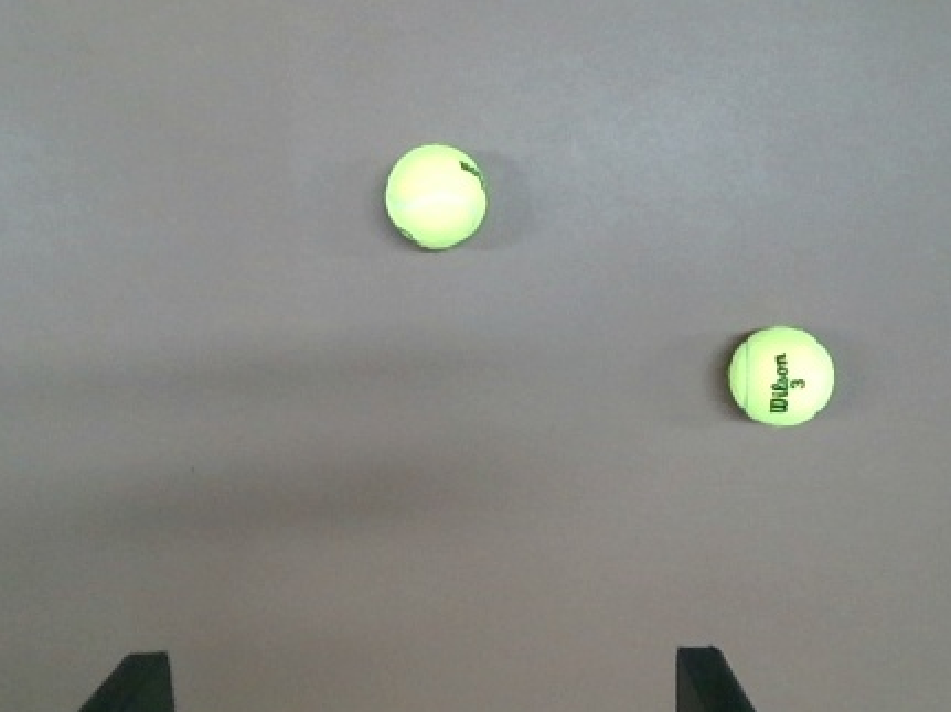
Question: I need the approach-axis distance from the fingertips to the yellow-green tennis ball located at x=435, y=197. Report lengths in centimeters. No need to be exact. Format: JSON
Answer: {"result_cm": 40}

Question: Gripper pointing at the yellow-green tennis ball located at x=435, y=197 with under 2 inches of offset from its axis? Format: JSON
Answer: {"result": false}

